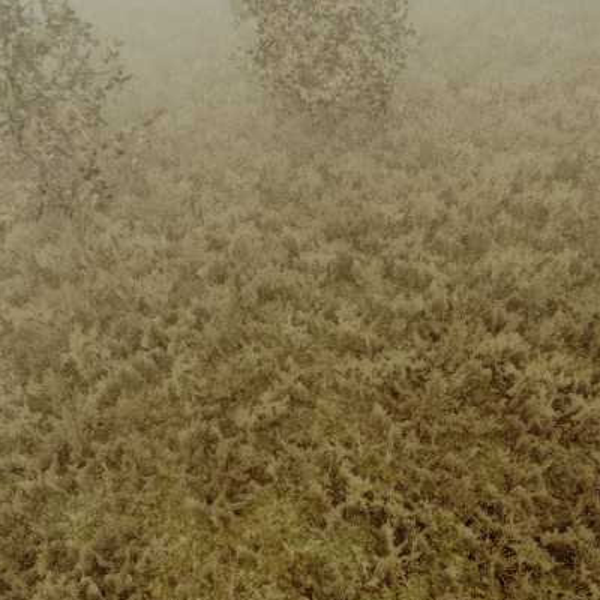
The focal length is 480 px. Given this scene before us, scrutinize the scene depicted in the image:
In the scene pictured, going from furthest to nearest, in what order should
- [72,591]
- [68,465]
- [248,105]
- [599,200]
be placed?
[248,105] > [599,200] > [68,465] > [72,591]

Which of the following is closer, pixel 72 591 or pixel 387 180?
pixel 72 591

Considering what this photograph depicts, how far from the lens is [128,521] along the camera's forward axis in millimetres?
4378

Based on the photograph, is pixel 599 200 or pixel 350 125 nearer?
pixel 599 200

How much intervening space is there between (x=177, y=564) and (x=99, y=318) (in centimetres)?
345

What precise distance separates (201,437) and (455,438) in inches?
104

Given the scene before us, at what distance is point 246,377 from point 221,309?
3.03 feet

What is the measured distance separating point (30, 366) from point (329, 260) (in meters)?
3.95

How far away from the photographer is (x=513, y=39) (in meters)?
10.3

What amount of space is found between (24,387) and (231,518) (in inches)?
120

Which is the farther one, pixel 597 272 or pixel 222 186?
pixel 222 186

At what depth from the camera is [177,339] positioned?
230 inches

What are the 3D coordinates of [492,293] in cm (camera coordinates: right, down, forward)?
(216, -6, 586)

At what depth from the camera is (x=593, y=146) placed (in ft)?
25.4

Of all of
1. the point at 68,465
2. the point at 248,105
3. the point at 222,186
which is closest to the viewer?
the point at 68,465

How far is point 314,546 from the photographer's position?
4372 millimetres

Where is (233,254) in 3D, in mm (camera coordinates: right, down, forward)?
(-964, -628, 6665)

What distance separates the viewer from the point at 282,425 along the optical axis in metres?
5.22

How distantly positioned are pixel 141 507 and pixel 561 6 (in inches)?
531

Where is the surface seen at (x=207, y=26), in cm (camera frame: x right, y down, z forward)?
(-260, -745, 1325)

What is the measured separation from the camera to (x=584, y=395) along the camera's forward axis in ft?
17.6

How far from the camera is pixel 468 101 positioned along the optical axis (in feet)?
29.8

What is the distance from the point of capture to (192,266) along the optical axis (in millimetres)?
6875
